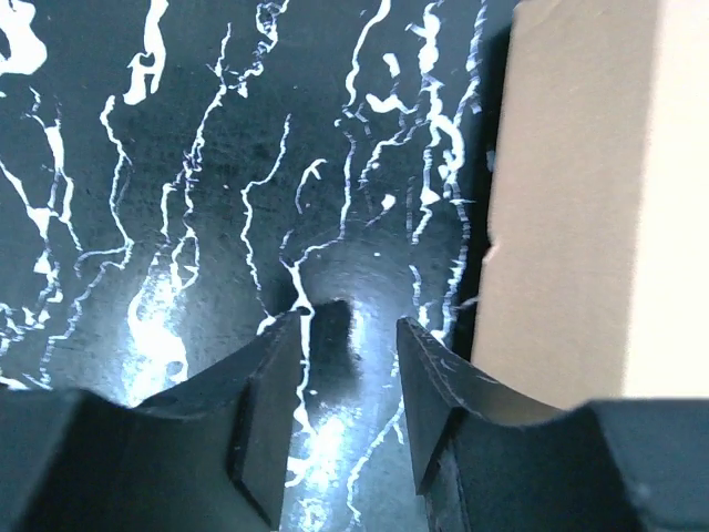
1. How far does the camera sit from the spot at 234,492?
3.2 inches
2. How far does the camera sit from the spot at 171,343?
7.3 inches
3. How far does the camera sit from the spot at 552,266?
6.6 inches
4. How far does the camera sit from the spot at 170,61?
7.5 inches
